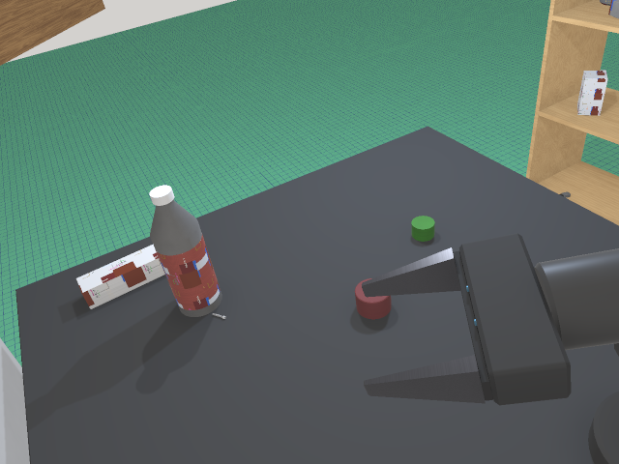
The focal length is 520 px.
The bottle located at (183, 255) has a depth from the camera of 711 millimeters.
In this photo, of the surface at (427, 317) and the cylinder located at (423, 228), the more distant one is the cylinder located at (423, 228).
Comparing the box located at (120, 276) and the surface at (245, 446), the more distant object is the box located at (120, 276).
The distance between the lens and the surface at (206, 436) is 619 millimeters.
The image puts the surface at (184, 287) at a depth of 745 millimeters.
